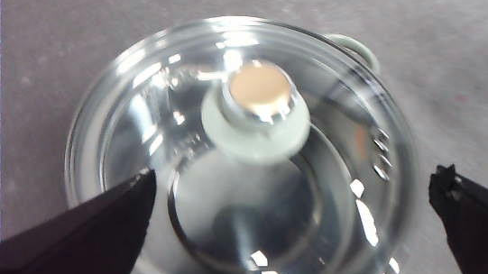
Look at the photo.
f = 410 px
Q: Which direction, right or left, must x grow across the image so that the lid gets a smaller x than the pot handle?
A: right
Q: To push the pot handle away from the lid, should I put my hand on the right or left side of the pot handle, as seen from the camera?
A: left
Q: In top-left-origin pixel coordinates, is the y of the pot handle minus the y of the lid negative or positive?
A: negative
Q: Dragging both straight at the camera, does the pot handle reach it before the lid?
A: no
